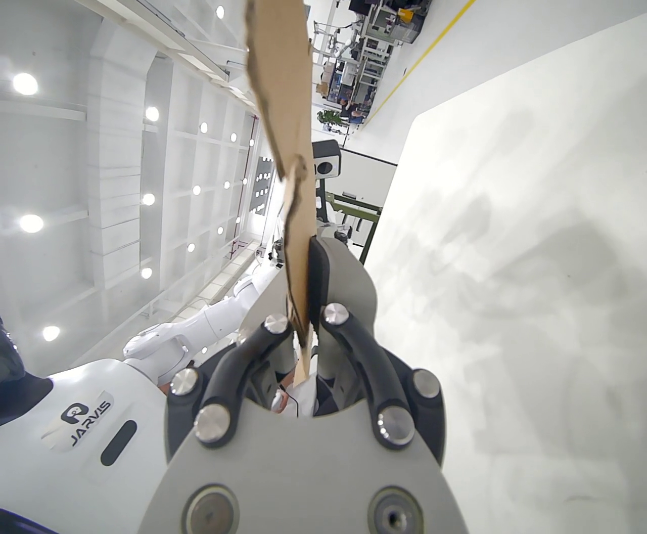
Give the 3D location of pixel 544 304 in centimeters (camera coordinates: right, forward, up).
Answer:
(17.2, 17.4, -4.2)

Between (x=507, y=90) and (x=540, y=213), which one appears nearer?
(x=540, y=213)

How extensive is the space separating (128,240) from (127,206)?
660 millimetres

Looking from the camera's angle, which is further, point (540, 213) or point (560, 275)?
point (540, 213)

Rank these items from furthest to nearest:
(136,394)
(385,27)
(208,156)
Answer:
(208,156) → (385,27) → (136,394)

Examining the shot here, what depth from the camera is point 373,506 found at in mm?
42

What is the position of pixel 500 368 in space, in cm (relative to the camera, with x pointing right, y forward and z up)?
(15.8, 19.8, -10.4)

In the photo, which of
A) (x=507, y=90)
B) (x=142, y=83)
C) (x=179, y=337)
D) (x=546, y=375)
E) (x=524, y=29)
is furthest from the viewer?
(x=142, y=83)

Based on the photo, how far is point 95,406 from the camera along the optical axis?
33.0 centimetres

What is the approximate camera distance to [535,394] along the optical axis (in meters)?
0.161

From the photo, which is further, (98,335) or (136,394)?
(98,335)

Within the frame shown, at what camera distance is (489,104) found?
300mm

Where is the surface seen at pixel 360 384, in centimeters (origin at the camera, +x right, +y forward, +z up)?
(1.2, 6.9, -4.0)

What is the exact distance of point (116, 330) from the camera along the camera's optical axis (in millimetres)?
4138

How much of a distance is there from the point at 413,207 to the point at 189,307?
254.63 inches

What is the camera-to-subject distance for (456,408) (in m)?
0.236

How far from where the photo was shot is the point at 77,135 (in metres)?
3.393

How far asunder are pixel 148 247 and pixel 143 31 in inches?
146.14

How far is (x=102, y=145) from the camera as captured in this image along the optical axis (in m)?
3.589

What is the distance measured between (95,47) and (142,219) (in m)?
2.907

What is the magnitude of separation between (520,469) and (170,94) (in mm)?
5915

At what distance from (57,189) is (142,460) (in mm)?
4887

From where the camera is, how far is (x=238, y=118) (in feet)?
20.981
